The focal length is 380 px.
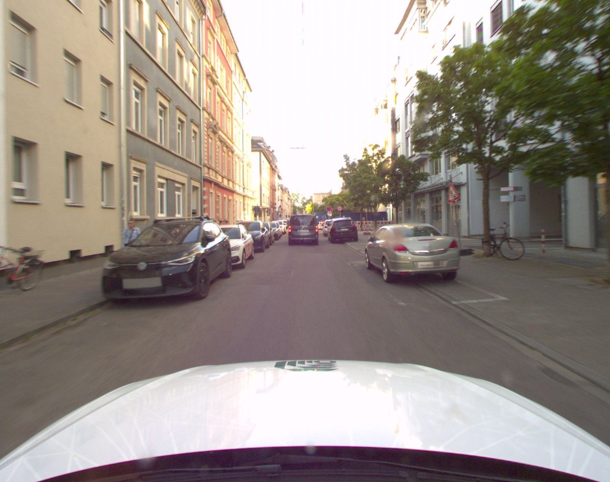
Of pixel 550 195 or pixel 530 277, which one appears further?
pixel 550 195

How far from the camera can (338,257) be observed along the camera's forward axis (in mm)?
15610

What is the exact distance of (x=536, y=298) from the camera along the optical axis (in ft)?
22.5

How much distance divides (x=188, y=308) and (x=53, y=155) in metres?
5.95

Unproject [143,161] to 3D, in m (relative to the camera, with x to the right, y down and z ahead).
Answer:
(-6.54, -3.17, 14.95)

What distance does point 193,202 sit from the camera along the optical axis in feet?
75.8

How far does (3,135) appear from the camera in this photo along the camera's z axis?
25.4 feet

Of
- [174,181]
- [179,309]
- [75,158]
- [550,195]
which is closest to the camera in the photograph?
[179,309]

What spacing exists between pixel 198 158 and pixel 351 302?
735 inches

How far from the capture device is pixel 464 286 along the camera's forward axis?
8363 mm

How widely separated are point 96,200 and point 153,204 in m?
4.86

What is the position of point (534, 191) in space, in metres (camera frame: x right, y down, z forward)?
(13.95, -3.01, 23.03)

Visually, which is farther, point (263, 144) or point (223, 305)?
point (263, 144)

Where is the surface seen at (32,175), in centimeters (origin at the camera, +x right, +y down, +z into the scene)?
(-654, -156, 885)

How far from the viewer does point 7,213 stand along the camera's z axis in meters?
7.92

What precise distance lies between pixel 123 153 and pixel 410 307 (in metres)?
11.6

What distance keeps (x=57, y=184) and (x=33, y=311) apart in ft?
14.5

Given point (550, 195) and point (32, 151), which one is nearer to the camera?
point (32, 151)

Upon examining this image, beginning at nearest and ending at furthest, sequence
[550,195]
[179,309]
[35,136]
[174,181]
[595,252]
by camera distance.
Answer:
[179,309] → [35,136] → [595,252] → [174,181] → [550,195]

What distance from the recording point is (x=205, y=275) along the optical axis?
7.65m

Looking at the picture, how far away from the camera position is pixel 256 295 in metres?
7.73

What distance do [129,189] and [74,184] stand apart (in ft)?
11.0

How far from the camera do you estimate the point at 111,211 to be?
12.2m
